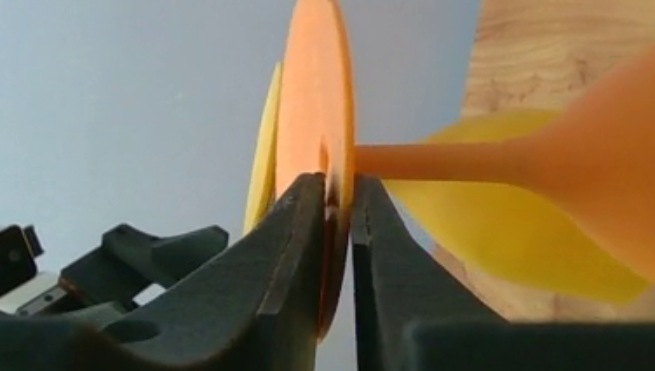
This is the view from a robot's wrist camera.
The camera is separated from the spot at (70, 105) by 0.85 metres.
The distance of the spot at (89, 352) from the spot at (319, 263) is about 0.08 metres.
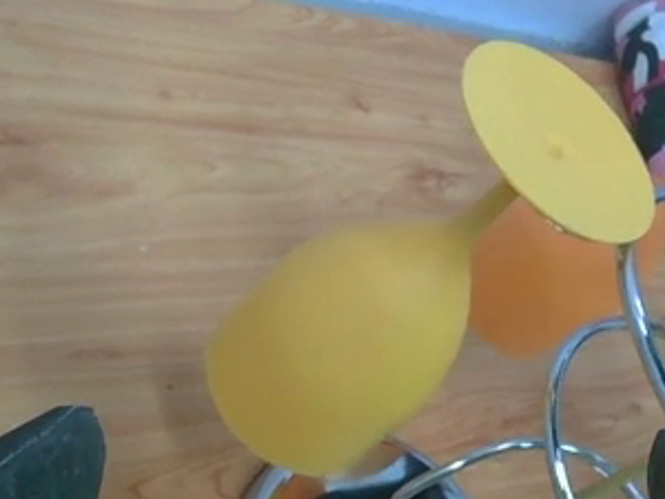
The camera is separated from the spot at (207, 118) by 0.57 metres.
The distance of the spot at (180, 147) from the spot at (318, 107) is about 0.12 metres.
